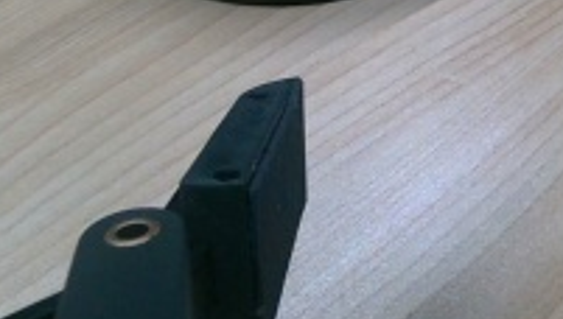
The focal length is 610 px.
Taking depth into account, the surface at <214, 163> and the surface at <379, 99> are four inches apart.
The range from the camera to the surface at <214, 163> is three inches.
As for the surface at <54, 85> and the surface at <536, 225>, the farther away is the surface at <54, 85>.
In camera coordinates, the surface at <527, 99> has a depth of six inches.
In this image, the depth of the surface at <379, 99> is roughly seven inches.
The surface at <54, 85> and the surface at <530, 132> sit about five inches from each other.
